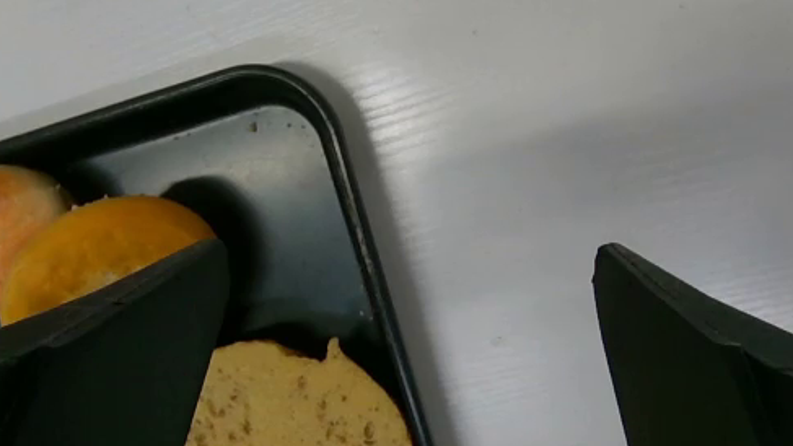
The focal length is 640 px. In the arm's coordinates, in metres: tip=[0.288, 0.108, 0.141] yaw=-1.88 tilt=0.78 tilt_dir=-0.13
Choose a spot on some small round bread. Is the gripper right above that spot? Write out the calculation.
Small round bread: pixel (0, 205)
Spot straight below the gripper: (474, 190)
Error right in the image: about -0.194 m
Error up in the image: about -0.006 m
Image right, in the arm's axes = (cos(yaw), sin(yaw)) = (cos(-1.88), sin(-1.88)) = (-0.304, -0.953)
Image up, in the arm's axes = (-sin(yaw), cos(yaw)) = (0.953, -0.304)
Move = error right * image right + error up * image up = -0.194 * (-0.304, -0.953) + (-0.006) * (0.953, -0.304) = (0.053, 0.187) m
Goal = tip + move = (0.288, 0.108) + (0.053, 0.187) = (0.341, 0.295) m
Length of the move = sqrt(0.053^2 + 0.187^2) = 0.194 m
Lined up (within 0.02 m)? 0.194 >= 0.02, so no
